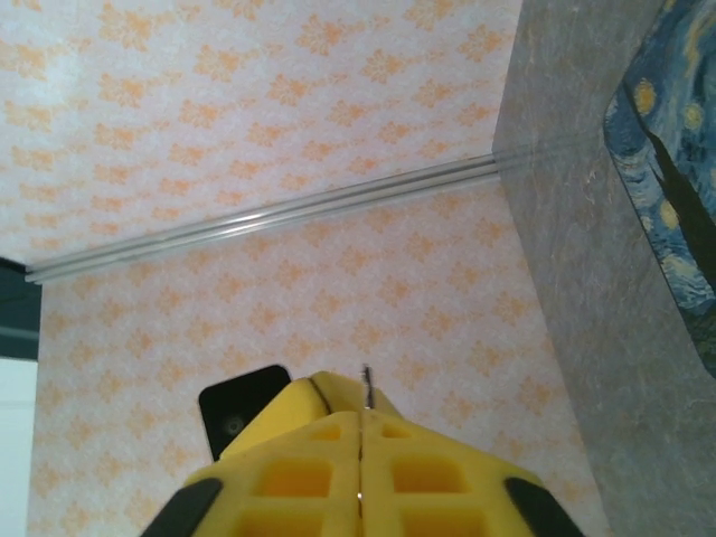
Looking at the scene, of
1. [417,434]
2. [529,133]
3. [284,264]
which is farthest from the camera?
[284,264]

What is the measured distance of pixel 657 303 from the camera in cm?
33.3

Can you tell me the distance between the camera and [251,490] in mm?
61

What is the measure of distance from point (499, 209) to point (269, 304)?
0.452 meters

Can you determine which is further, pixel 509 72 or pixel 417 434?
pixel 509 72

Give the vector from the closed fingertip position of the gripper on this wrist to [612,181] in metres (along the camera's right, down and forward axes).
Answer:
(0.207, -0.104, 0.267)

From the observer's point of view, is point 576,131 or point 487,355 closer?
point 576,131

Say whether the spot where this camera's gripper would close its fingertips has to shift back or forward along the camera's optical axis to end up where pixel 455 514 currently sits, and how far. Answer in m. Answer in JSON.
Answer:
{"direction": "back", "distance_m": 0.035}

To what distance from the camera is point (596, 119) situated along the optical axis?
0.364 meters

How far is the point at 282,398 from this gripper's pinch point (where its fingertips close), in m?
0.025

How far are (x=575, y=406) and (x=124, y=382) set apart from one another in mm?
765

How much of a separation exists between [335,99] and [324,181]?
0.702 ft

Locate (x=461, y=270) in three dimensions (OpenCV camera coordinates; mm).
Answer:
(172, 9, 763)

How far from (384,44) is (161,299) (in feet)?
2.048

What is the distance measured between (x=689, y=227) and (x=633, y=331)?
0.257m

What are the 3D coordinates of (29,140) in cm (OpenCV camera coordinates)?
(-43.3, -16.2, 56.3)

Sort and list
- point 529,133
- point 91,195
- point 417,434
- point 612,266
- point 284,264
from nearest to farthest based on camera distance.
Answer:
1. point 417,434
2. point 612,266
3. point 529,133
4. point 91,195
5. point 284,264

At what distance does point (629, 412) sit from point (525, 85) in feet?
1.223

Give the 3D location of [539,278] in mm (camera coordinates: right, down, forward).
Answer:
(253, 19, 623)

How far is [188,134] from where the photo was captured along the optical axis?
23.92 inches

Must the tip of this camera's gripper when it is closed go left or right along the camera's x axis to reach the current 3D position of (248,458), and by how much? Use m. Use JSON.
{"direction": "left", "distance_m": 0.019}

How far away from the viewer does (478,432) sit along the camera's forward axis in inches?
26.79

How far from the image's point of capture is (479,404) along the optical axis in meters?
0.692

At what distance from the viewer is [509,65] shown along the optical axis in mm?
552

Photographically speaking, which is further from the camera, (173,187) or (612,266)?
(173,187)

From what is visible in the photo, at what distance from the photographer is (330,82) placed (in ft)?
1.836

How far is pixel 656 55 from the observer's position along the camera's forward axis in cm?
15.8
